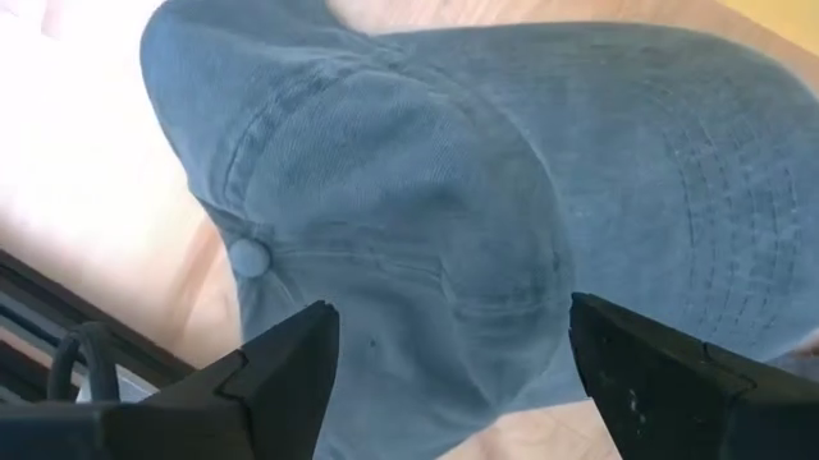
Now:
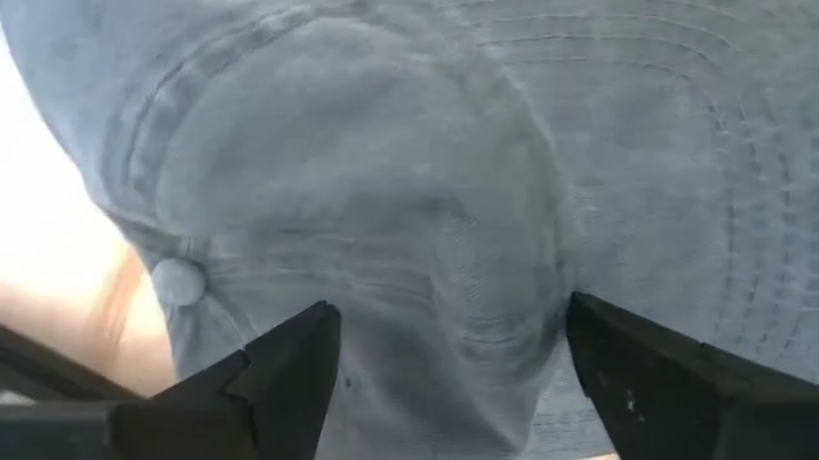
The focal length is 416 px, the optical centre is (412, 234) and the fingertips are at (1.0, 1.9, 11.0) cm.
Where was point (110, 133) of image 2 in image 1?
[217, 152]
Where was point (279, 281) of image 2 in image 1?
[326, 262]
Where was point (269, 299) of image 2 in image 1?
[318, 276]
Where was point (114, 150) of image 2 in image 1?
[219, 163]
